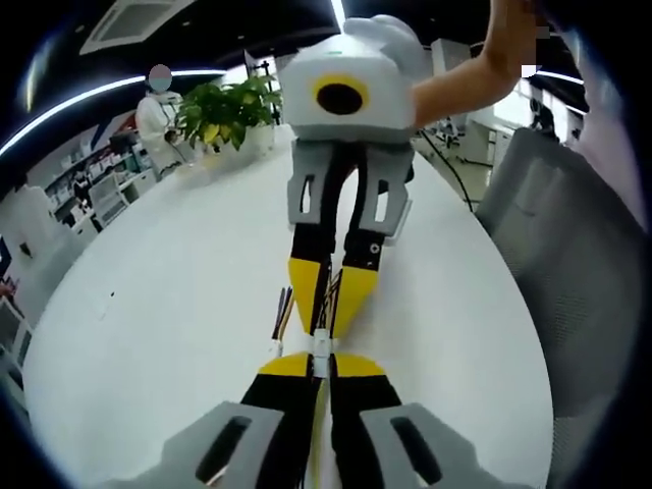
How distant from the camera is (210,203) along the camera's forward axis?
0.427 m

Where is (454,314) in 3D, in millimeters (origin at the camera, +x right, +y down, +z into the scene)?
(118, 56, 163)

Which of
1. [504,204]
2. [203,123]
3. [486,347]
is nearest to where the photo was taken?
[486,347]

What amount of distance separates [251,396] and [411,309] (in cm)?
15.6

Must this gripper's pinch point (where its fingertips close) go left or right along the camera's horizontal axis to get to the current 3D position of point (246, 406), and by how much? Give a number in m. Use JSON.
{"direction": "left", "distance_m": 0.023}

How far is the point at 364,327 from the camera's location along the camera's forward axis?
6.72 inches

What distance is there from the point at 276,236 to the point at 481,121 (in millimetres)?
4166

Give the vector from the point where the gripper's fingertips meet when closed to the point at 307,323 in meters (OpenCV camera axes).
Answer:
(-0.009, -0.006, 0.007)

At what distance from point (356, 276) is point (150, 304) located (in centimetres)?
27.5

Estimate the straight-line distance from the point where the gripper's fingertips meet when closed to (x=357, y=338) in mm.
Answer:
52

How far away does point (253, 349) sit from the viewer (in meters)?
0.164

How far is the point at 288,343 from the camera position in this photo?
0.166m

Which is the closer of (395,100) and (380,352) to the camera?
(395,100)

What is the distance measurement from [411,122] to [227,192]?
0.463 m

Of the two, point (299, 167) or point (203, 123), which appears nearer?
point (299, 167)

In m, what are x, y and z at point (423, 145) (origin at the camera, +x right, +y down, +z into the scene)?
(1.643, -1.793, 2.988)

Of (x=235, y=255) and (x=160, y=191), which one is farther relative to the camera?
(x=160, y=191)

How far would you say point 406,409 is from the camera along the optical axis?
0.169 ft

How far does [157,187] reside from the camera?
74.5 cm

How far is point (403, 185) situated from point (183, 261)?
306 mm

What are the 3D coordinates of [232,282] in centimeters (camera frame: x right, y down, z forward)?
(-10.5, 3.4, 22.9)

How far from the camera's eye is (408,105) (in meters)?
0.086

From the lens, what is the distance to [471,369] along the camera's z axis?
0.398 feet

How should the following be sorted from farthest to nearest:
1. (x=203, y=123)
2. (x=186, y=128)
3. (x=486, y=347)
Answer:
(x=186, y=128) → (x=203, y=123) → (x=486, y=347)

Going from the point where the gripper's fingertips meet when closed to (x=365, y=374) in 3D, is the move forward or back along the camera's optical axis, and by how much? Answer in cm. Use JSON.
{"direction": "back", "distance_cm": 4.5}

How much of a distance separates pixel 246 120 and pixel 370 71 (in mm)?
614

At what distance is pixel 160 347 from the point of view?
0.163 m
